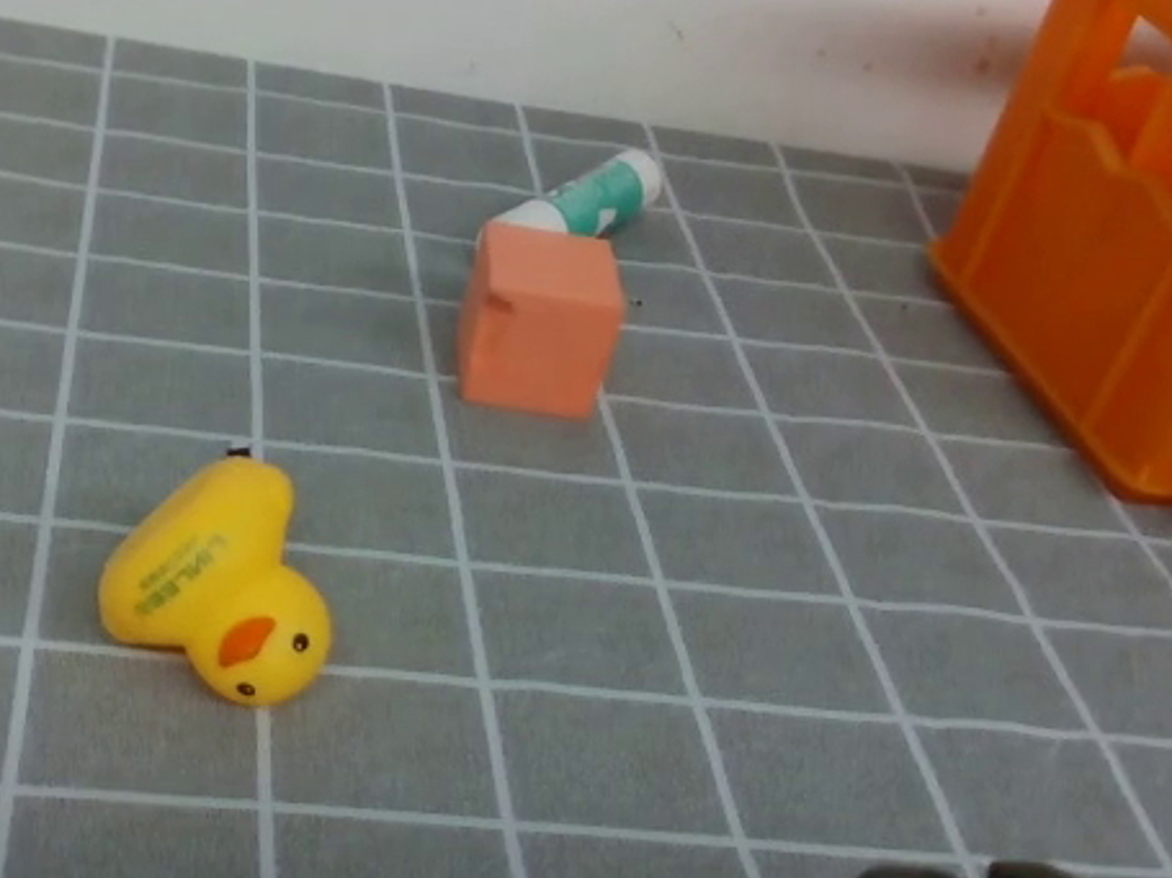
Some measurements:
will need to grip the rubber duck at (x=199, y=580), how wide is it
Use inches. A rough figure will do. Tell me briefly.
A gripper closing on the rubber duck at (x=199, y=580) needs an opening of about 2 in.

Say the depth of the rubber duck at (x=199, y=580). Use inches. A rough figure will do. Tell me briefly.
The rubber duck at (x=199, y=580) sits 13 in from the camera.

